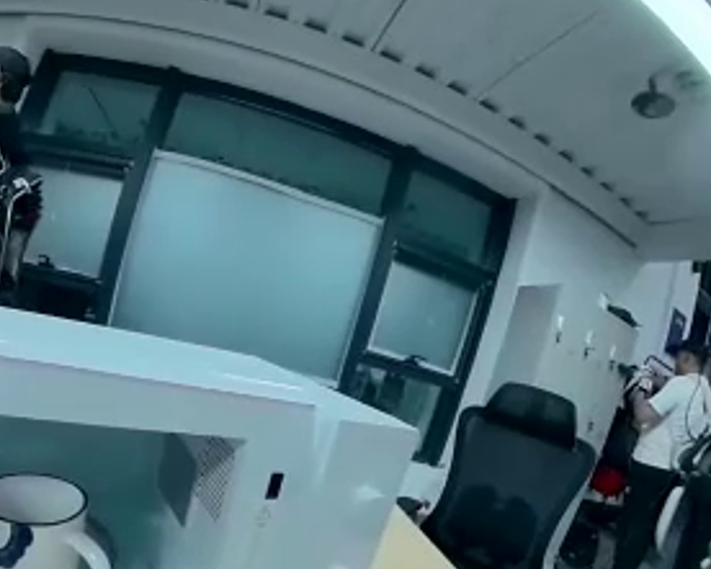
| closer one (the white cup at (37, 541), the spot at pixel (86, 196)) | the white cup at (37, 541) |
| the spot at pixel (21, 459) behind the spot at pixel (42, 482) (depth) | 0.11m |
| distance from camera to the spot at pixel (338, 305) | 2.68m |
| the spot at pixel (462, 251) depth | 3.10m |
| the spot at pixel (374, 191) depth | 2.90m |
